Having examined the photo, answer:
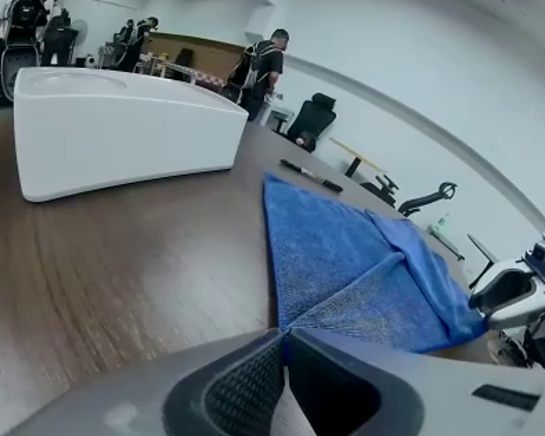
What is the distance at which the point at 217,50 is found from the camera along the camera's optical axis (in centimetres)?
310.0

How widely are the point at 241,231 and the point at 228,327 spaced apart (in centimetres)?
10.0

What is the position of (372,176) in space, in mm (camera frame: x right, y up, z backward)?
(1180, 501, -2302)

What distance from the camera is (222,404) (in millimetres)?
58

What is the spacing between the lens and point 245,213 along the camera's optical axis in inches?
9.13

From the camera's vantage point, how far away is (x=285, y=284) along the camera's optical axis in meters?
0.161

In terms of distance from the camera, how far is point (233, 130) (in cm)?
26.7

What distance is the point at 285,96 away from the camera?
2.785m

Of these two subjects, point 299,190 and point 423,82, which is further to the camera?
point 423,82

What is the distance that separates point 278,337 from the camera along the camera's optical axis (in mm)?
96

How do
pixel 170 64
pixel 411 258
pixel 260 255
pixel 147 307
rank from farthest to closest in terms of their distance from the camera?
1. pixel 170 64
2. pixel 411 258
3. pixel 260 255
4. pixel 147 307

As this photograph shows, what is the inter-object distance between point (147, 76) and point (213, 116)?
0.186m

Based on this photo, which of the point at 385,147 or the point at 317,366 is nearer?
the point at 317,366

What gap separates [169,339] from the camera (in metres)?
0.099

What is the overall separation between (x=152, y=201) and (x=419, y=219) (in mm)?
2698

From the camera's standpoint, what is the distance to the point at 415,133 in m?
2.017

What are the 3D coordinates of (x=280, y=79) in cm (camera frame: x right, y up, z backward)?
(9.7, 203.0, -276.4)

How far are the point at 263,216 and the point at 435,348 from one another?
0.233 meters

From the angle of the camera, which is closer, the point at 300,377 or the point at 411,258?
the point at 300,377

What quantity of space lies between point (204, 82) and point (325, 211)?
3.734 metres

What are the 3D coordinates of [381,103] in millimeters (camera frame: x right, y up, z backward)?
(1276, 1387, -2153)

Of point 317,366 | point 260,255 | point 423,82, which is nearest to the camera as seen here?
point 317,366

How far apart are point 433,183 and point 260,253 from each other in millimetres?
2623
